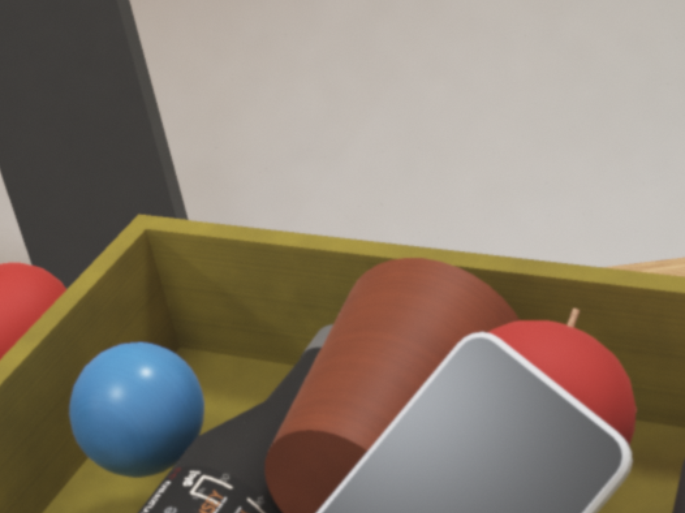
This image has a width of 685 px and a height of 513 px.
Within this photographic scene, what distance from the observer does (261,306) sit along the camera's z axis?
76.3 centimetres

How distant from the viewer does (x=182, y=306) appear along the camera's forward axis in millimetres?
788

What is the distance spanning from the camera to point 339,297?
0.74 metres

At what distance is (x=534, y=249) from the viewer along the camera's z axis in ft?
7.04

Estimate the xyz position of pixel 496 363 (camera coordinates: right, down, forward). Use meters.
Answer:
(0.054, 0.038, 0.563)

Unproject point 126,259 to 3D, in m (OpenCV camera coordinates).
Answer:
(-0.102, 0.002, 0.756)

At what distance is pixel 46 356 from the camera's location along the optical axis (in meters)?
0.71

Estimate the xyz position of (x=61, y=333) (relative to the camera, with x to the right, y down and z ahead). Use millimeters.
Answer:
(-126, 35, 716)

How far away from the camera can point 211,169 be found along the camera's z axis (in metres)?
2.48

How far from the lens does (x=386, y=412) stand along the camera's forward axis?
0.60 meters

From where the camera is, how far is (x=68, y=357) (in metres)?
0.72

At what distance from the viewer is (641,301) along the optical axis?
663 millimetres
